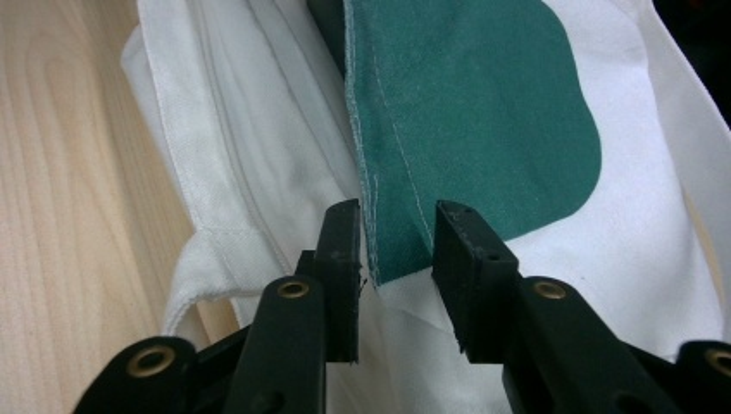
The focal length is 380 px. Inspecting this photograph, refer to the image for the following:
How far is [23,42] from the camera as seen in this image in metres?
0.157

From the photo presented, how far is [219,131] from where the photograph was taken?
0.123m

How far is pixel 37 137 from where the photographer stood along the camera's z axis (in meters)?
0.144

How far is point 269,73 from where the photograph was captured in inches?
6.19

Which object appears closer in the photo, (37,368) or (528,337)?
(528,337)

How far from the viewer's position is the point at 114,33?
0.569 feet

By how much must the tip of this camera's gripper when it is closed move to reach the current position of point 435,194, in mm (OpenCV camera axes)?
(14, -11, 10)

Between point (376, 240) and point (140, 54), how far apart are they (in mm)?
145

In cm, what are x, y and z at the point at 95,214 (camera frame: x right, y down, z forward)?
(-10.2, 0.3, 14.1)

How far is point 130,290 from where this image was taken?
0.136 m

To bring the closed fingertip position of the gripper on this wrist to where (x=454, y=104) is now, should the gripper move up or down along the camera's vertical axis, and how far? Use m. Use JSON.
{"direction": "up", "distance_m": 0.045}

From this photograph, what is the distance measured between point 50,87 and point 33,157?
0.110ft

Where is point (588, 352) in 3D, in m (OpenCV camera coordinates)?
(0.032, 0.021, 0.054)

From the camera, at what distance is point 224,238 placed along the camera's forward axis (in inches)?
3.90

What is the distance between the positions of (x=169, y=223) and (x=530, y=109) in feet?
0.510

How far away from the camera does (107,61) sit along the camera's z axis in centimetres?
16.7

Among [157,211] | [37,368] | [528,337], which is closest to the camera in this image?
[528,337]

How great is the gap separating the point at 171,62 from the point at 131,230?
65 mm

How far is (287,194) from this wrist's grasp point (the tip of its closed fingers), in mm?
53

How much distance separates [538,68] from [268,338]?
0.536 feet

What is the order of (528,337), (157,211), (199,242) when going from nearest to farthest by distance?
(528,337) → (199,242) → (157,211)

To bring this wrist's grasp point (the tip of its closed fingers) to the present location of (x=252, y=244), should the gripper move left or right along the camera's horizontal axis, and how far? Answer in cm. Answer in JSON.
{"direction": "left", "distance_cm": 4.0}

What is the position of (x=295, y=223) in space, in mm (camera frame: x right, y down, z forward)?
(-26, 6, 140)

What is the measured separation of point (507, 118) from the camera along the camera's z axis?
0.491 feet

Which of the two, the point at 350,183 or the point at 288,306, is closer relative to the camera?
the point at 288,306

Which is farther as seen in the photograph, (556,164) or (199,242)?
(556,164)

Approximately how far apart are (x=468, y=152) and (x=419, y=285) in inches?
1.98
